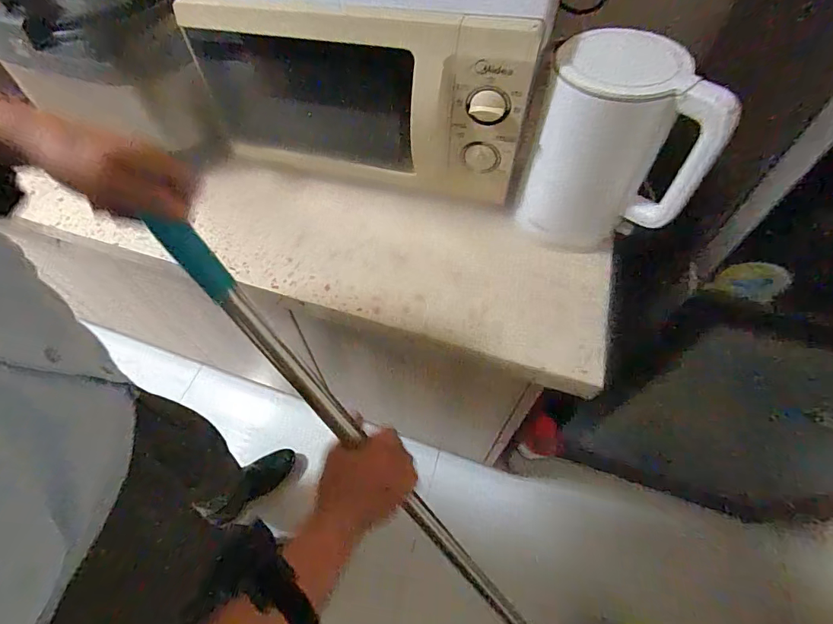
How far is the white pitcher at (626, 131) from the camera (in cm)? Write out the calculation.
Endpoints: (644, 30), (585, 251)
Actual size ≈ 28.2 cm
Size in pixels = sqrt((644 - 585)^2 + (251 - 30)^2) = 229 px
Focal length ≈ 430 px
Distance from the camera = focal length * actual size / size in pixels = 430 * 28.2 / 229 = 53.0 cm
